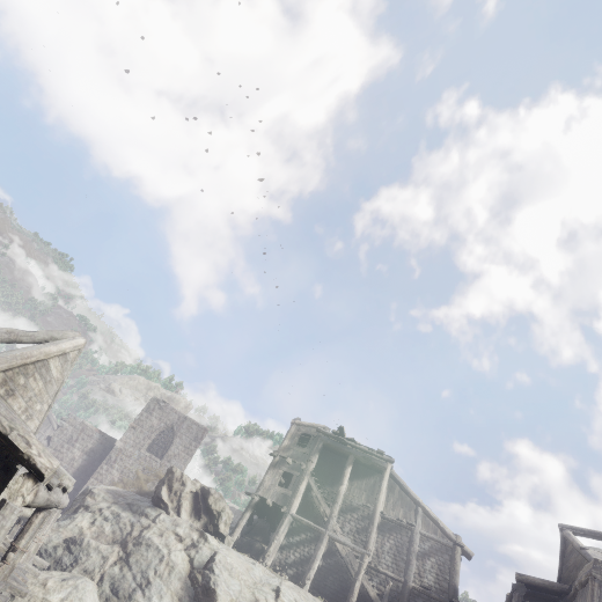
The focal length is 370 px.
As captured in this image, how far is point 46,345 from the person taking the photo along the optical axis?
10.2 metres

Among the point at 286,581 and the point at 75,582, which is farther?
the point at 286,581

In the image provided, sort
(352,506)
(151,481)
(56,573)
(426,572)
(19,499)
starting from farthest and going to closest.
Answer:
(151,481), (352,506), (426,572), (56,573), (19,499)

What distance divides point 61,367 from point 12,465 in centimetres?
439

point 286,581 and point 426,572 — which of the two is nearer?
point 286,581

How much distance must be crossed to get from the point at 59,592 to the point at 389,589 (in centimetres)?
1510

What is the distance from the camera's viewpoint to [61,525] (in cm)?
1607

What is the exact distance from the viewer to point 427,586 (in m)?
19.5

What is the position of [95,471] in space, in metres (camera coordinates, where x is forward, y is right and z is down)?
(28.25, -16.32, 13.77)

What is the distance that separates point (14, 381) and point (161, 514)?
10901 millimetres

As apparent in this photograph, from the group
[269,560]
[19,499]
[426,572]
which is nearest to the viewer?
[19,499]

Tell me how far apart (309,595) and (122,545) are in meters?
8.85

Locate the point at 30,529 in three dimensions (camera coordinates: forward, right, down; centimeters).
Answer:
(965, -744, 636)

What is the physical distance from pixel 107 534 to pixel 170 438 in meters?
21.4

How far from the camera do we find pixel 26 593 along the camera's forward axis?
902 cm

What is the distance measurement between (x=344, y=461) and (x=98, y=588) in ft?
51.9

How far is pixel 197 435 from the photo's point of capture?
3237cm

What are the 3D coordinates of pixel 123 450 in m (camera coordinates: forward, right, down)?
(29.70, -14.76, 12.68)

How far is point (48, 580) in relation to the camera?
39.7 ft

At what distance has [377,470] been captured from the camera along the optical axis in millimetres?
24462

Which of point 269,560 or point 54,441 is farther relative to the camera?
point 54,441

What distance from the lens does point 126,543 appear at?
1528 cm

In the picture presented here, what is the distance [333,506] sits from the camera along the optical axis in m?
21.0
